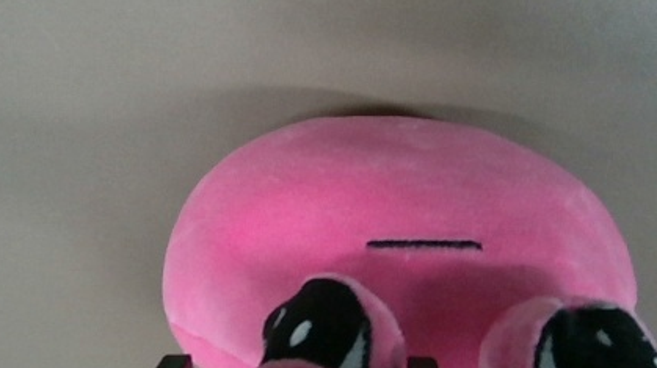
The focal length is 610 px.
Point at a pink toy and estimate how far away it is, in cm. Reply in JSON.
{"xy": [347, 246], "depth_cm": 19.7}
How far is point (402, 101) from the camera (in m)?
0.295
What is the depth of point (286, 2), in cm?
27.6
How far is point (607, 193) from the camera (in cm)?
31.6
